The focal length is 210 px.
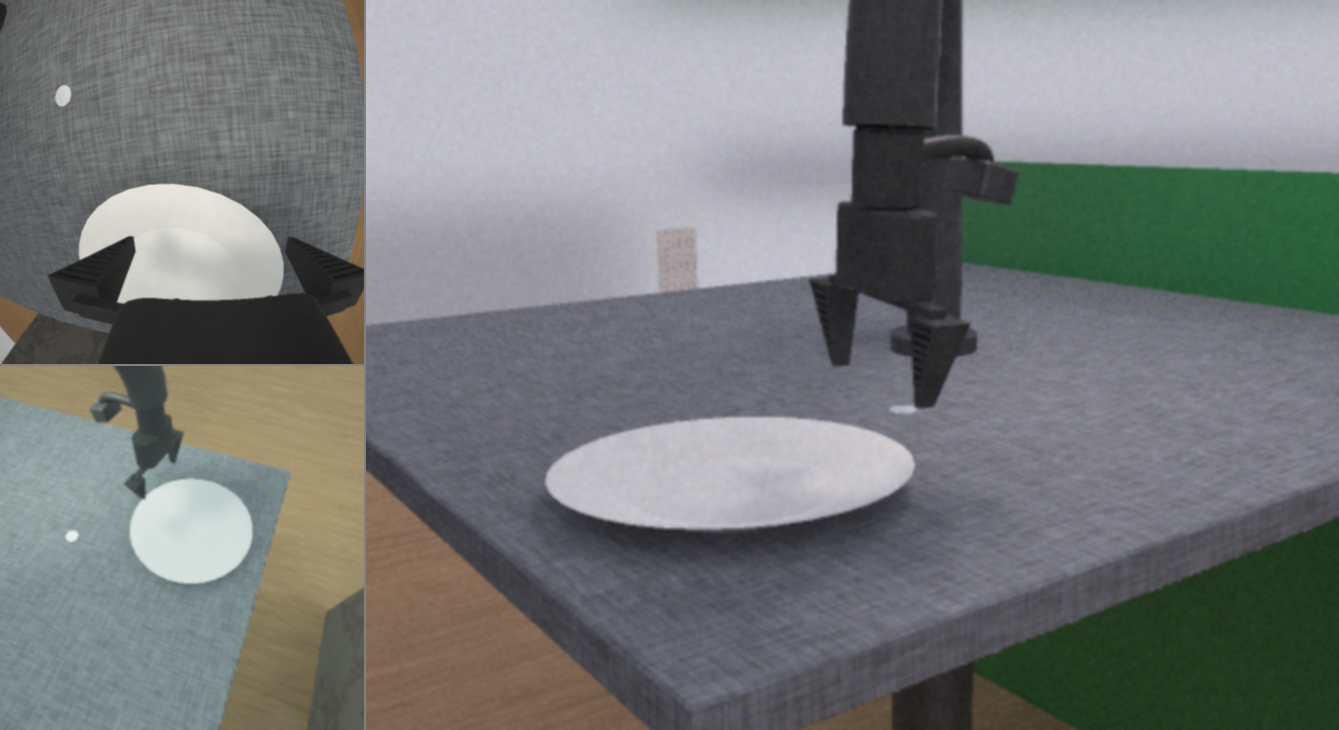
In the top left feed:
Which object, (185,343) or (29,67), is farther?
(29,67)

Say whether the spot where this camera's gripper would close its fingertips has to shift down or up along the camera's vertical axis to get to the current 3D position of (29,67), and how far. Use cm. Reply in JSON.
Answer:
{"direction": "up", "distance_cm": 17.9}

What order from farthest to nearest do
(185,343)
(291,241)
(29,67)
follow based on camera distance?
(29,67)
(291,241)
(185,343)

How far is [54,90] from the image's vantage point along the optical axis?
181mm

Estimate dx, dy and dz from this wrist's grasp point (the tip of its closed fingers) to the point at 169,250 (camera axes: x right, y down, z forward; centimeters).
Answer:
(-3.3, 3.0, 8.0)

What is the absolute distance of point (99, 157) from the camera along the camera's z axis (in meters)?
0.193

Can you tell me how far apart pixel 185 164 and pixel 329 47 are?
186mm

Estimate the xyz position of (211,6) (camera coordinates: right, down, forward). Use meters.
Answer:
(0.022, -0.162, 0.139)

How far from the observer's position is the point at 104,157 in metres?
0.193

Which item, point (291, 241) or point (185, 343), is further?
point (291, 241)

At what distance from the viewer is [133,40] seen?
0.518 feet

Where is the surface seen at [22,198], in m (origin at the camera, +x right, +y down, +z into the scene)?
(-0.223, 0.023, 0.226)

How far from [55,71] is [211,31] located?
16.8 centimetres

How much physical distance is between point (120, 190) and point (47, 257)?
182mm

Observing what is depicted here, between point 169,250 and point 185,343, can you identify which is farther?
point 169,250

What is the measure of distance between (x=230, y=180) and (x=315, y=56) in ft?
0.484

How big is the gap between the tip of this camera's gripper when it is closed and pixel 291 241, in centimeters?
5.2

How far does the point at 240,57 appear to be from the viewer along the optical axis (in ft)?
0.495

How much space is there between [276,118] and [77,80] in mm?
197

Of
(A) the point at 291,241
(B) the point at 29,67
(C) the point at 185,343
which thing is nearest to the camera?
(C) the point at 185,343

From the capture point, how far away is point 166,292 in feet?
0.740

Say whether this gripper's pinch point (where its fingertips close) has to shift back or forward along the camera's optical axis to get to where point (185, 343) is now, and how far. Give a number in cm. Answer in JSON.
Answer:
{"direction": "back", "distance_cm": 8.2}

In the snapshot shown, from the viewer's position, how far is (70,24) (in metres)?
0.158

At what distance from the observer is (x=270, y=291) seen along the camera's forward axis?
0.192 m

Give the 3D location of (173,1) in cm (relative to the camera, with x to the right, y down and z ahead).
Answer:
(-1.3, -17.0, 14.2)

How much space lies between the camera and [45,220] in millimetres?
228

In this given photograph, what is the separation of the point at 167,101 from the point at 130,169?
0.072 meters
